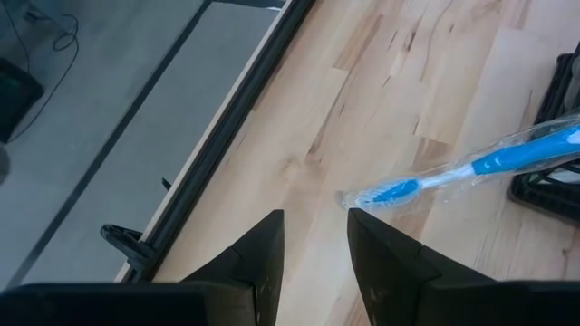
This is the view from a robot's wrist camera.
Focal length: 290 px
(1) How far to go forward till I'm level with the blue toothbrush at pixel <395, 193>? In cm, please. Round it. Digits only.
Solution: 3
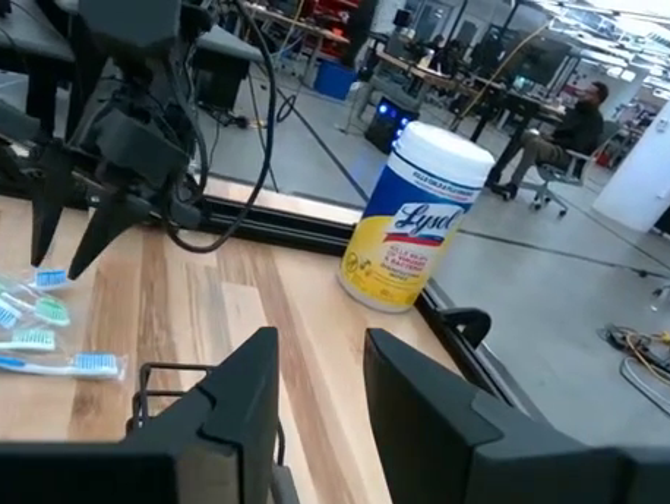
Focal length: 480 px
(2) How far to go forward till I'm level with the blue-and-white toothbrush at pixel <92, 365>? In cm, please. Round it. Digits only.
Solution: 23
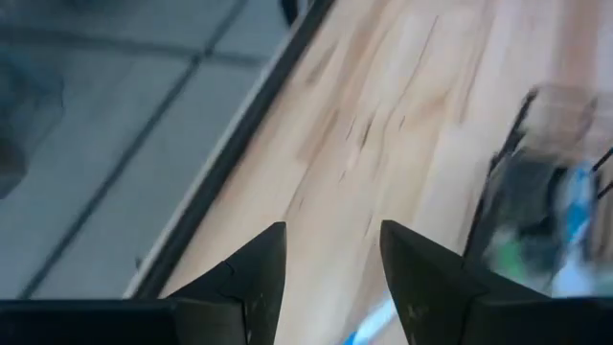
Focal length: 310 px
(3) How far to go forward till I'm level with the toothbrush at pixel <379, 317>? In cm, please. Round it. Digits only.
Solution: 12
